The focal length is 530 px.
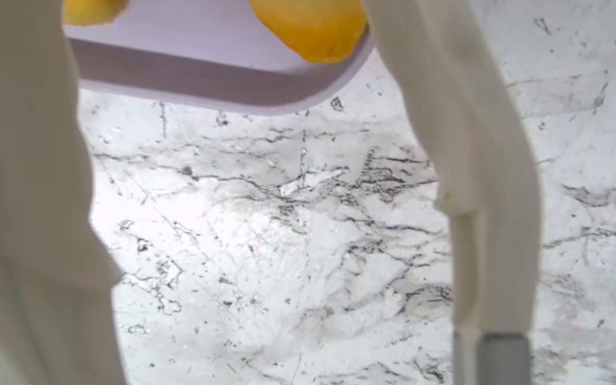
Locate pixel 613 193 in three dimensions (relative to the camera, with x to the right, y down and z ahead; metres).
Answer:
(0.119, 0.000, 0.200)

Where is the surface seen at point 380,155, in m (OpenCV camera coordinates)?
(0.026, -0.012, 0.184)

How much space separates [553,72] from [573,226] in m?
0.061

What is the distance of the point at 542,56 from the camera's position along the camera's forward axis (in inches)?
6.92

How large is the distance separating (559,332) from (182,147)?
0.176 metres

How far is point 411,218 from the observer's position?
0.195 meters

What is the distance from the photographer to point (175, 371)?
212 millimetres

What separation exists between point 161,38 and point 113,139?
36mm

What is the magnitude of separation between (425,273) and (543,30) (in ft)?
0.302

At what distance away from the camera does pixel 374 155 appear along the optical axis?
0.603 ft

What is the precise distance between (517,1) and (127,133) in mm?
131

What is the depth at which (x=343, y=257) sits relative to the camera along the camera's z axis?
19.9 cm

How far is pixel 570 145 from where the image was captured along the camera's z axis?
0.623 ft

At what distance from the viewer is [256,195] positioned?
185 mm

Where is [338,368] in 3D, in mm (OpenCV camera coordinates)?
(13, 70, 220)

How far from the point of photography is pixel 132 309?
0.651 feet

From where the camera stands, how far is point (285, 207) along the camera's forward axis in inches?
7.41
